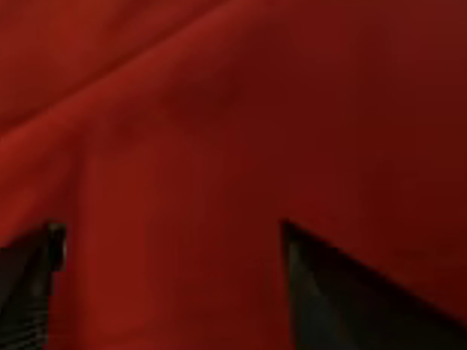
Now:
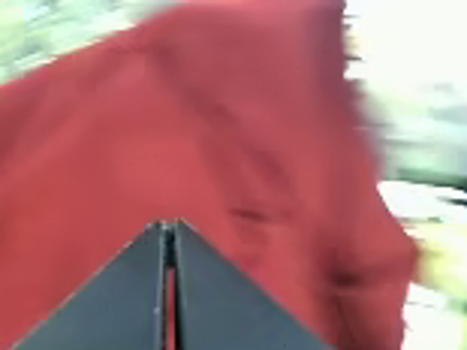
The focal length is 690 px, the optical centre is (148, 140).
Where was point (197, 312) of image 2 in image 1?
on the gripper
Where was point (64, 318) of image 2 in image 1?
on the gripper
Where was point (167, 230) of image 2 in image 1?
on the gripper
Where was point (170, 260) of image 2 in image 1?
on the gripper
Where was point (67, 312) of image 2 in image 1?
on the gripper
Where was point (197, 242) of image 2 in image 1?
on the gripper
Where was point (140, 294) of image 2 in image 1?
on the gripper
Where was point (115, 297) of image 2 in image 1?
on the gripper
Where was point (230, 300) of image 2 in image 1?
on the gripper
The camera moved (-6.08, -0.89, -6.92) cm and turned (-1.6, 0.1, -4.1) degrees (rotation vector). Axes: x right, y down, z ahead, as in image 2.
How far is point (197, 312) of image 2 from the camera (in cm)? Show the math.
Same point in image 1: it moves with the camera, so can't triangulate
Depth: about 11.9 cm
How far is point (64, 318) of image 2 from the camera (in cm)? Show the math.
Same point in image 1: it moves with the camera, so can't triangulate
Depth: about 11.3 cm
